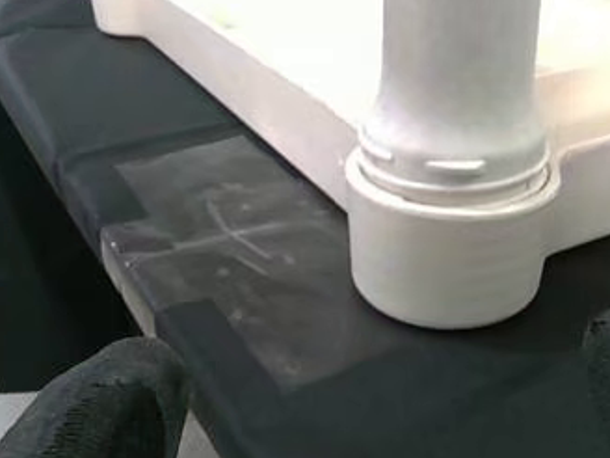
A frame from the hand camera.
**Question:** Next, the distance between the socket seen at 450,226 and pixel 266,129.
**Answer:** 15 centimeters.

**Question:** From the camera's viewpoint, is the socket seen at 450,226 closer in than pixel 270,259?
**Answer:** Yes.

**Question:** Checking: how far is pixel 95,200 from pixel 270,259?
**Answer:** 9 centimeters.

